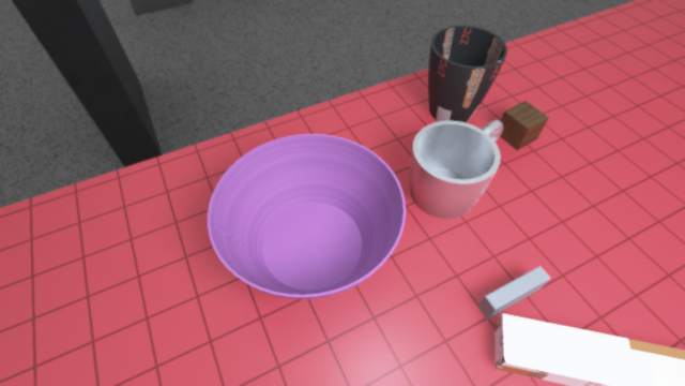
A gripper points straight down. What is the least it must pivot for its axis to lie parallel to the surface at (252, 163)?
17 degrees

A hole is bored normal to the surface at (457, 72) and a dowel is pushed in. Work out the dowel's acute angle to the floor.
3 degrees

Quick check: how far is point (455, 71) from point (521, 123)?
9 cm

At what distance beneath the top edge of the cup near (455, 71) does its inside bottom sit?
7 cm

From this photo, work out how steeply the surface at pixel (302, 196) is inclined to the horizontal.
58 degrees

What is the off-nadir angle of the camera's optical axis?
37 degrees

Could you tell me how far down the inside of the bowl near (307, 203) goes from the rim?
6 cm

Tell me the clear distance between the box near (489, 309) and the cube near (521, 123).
14 cm

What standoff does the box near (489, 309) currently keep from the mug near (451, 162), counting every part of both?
7 cm

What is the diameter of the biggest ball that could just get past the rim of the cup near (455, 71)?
7 cm

